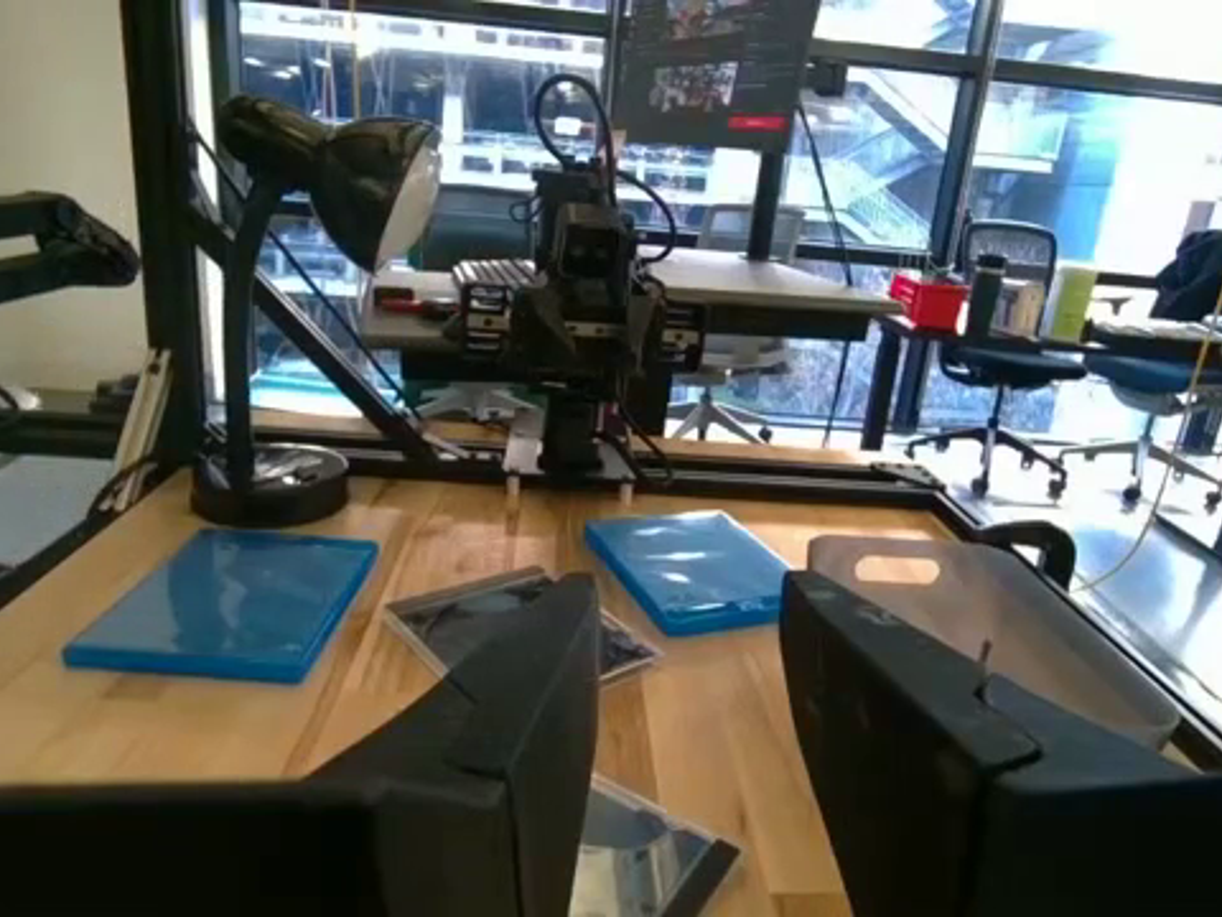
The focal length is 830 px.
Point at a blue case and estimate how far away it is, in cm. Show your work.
Position in the image: (698, 571)
Opposite edges: (620, 580), (785, 566)
Apparent size = √((785 - 620)² + (580 - 566)²) = 166 px
True size ≈ 13.2 cm
Distance from the camera = focal length × true size / apparent size = 830 × 13.2 / 166 = 66.0 cm
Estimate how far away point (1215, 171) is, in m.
3.35
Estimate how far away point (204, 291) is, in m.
0.71
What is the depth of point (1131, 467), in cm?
350.4
